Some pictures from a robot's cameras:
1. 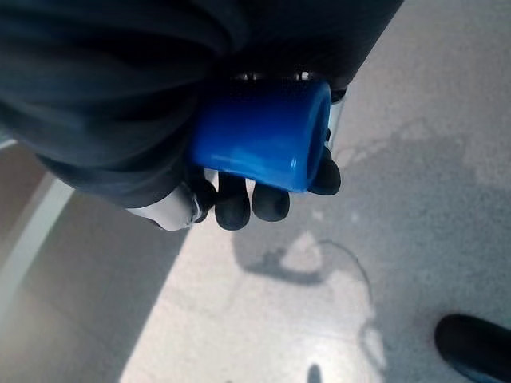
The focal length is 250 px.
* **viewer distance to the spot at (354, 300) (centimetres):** 39.7
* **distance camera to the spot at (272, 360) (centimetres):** 39.8
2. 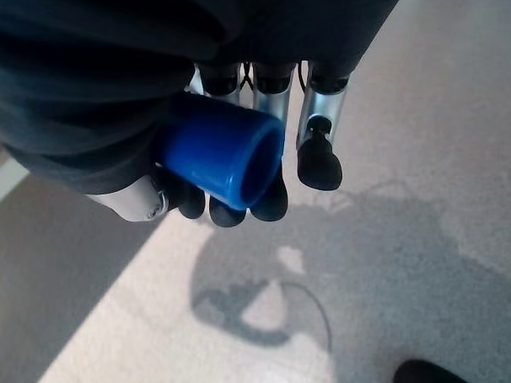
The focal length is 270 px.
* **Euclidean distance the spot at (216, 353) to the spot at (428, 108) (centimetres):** 60.1
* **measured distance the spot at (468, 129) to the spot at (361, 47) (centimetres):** 58.0
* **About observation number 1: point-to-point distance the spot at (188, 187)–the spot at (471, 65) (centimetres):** 62.7
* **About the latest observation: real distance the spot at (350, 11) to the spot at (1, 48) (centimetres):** 7.7
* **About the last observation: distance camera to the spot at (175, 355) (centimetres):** 36.8
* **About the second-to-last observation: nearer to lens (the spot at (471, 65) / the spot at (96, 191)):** spot at (96, 191)
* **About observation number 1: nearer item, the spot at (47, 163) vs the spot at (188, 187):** spot at (47, 163)
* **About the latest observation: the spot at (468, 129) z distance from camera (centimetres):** 53.7
